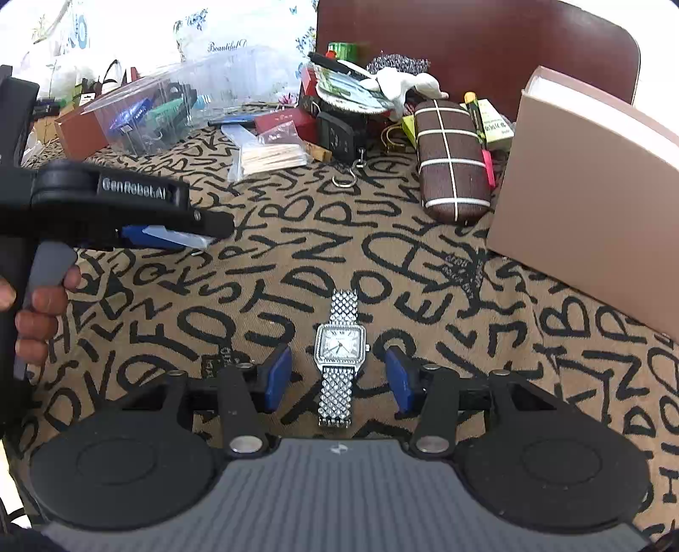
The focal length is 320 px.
how far apart the pink box at pixel [590, 187] and the silver square-faced watch at pixel [339, 352]
No need to be exact. Say it as you would aloud. seventeen centimetres
Which has the larger depth value, the silver square-faced watch at pixel [339, 352] or the black key fob at pixel [339, 136]? the black key fob
From where this photo was taken, how far away is pixel [524, 369]? No need to be exact. Say it as you would aloud. fifteen centimetres
how far away is the pink box at pixel [590, 187] from the camera in this shot
No need to be exact. Say it as you would aloud. fourteen centimetres
